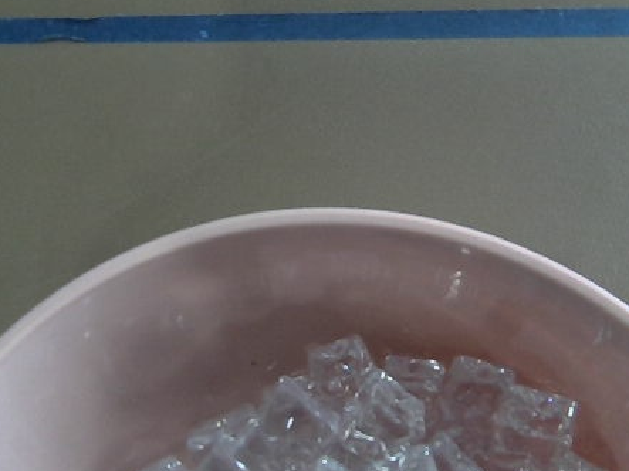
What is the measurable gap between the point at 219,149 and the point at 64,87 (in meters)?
0.064

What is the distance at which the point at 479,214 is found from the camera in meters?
0.227

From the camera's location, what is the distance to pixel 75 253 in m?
0.244

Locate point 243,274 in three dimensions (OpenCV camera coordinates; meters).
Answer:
(-0.017, 0.009, 0.159)

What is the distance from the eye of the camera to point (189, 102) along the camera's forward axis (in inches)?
9.61

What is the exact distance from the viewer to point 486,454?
0.612 ft

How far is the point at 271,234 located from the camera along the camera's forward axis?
0.455ft

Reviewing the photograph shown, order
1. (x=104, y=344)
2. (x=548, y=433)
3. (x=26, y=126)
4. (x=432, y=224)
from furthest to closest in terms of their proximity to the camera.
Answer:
(x=26, y=126) → (x=548, y=433) → (x=104, y=344) → (x=432, y=224)

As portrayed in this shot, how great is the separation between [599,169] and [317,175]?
0.320 feet

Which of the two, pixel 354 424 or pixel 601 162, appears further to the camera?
pixel 601 162

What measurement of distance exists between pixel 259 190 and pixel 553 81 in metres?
0.110

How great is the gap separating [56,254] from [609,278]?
0.197 meters

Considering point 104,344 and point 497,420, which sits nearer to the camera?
point 104,344

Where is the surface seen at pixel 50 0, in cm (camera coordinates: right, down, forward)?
(-10.0, -8.9, 25.5)

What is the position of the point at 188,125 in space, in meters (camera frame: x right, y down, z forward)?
(-0.046, -0.040, 0.243)

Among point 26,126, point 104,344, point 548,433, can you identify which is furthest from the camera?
point 26,126

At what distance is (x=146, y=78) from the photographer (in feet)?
0.810

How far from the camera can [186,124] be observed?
0.798 ft

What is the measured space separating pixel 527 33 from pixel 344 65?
0.214 ft

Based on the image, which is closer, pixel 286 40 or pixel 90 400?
pixel 90 400

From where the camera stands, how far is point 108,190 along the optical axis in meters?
0.244

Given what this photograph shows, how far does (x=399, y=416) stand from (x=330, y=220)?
78mm

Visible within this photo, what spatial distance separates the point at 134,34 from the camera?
0.817 ft
